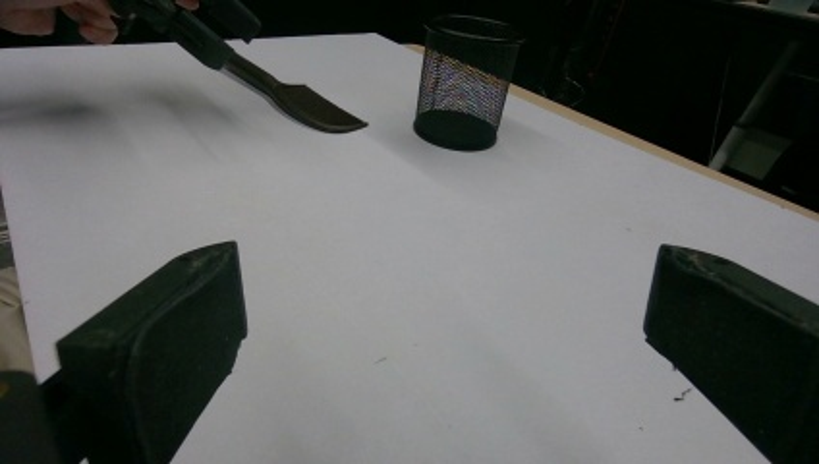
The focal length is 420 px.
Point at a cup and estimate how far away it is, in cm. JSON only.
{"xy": [474, 43], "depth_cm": 32.8}
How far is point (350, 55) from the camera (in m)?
0.589
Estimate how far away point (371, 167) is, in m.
0.339
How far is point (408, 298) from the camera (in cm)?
22.7
